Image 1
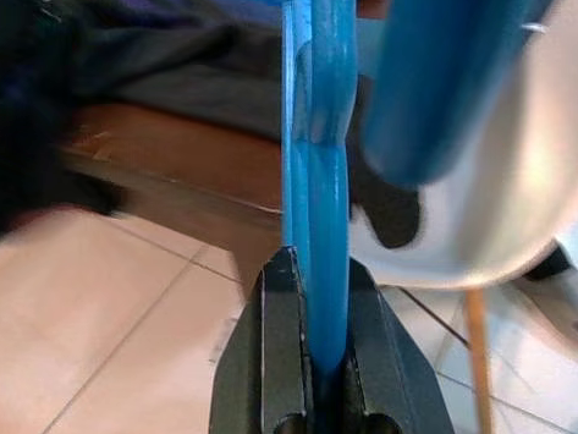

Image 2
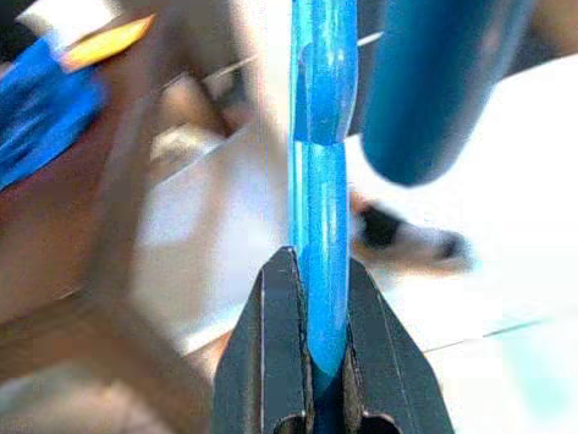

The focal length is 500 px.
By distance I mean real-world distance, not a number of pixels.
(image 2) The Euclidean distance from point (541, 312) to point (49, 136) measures 84.2 centimetres.
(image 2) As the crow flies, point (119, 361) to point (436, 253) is 75.5 centimetres.
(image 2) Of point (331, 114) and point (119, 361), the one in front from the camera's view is point (331, 114).
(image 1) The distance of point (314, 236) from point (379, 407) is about 2.4 centimetres.
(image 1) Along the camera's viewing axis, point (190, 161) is 27.7 centimetres out.
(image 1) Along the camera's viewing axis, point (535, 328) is 92.4 centimetres out.
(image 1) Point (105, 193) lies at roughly 33.7 centimetres from the camera.
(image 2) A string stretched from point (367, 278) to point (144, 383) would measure 36.1 centimetres.
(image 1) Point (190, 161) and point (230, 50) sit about 8.8 centimetres from each other.
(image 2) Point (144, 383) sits 40.2 centimetres from the camera.
